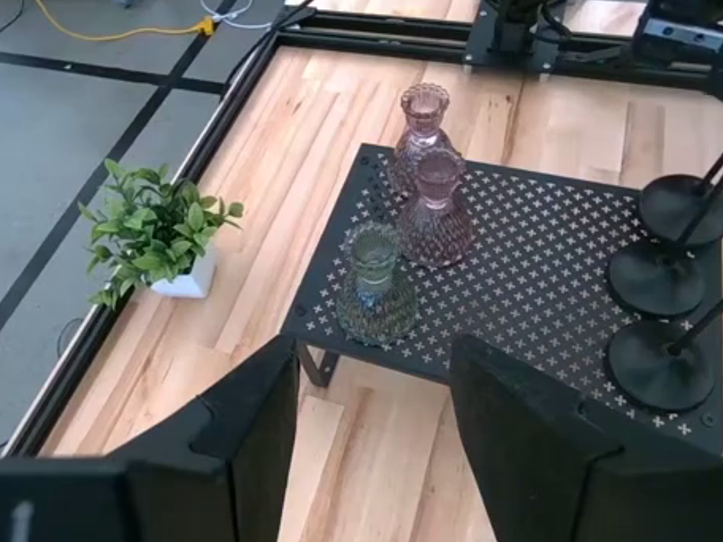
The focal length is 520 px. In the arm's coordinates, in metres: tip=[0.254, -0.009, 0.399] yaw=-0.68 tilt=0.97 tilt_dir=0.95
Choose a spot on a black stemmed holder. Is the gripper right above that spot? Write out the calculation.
Black stemmed holder: at (684, 209)
Going straight down, the gripper lands: below the picture
Error right in the picture: about 0.260 m
Error up in the picture: about 0.236 m
Picture right, in the arm's axes = (cos(yaw), sin(yaw)) = (cos(-0.68), sin(-0.68)) = (0.778, -0.629)
Picture up, in the arm's axes = (-sin(yaw), cos(yaw)) = (0.629, 0.778)
Move = error right * picture right + error up * picture up = 0.260 * (0.778, -0.629) + 0.236 * (0.629, 0.778) = (0.351, 0.020) m
New position = tip + move = (0.254, -0.009) + (0.351, 0.020) = (0.605, 0.011) m
Length of the move = sqrt(0.351^2 + 0.020^2) = 0.352 m
Lined up (within 0.02 m)? 0.352 >= 0.02, so no
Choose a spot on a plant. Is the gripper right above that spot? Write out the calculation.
Plant: at (159, 225)
Going straight down, the gripper lands: below the picture
Error right in the picture: about -0.207 m
Error up in the picture: about 0.283 m
Picture right, in the arm's axes = (cos(yaw), sin(yaw)) = (cos(-0.68), sin(-0.68)) = (0.778, -0.629)
Picture up, in the arm's axes = (-sin(yaw), cos(yaw)) = (0.629, 0.778)
Move = error right * picture right + error up * picture up = -0.207 * (0.778, -0.629) + 0.283 * (0.629, 0.778) = (0.017, 0.350) m
New position = tip + move = (0.254, -0.009) + (0.017, 0.350) = (0.271, 0.341) m
Length of the move = sqrt(0.017^2 + 0.350^2) = 0.350 m
Lined up (within 0.02 m)? 0.350 >= 0.02, so no
